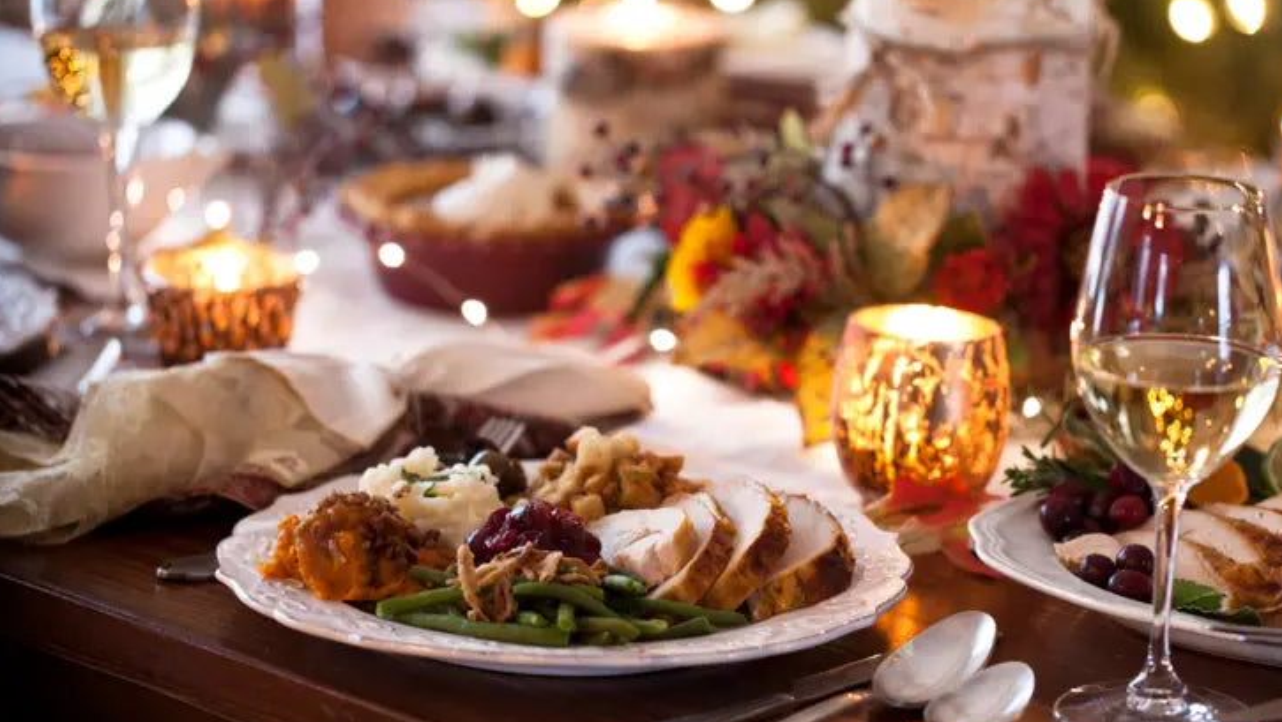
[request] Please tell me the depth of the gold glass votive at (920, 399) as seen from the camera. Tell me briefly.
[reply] About 1.42 metres from the camera.
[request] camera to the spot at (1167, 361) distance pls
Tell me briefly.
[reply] About 1.14 metres.
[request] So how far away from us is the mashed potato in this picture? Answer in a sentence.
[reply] It's 1.29 metres away.
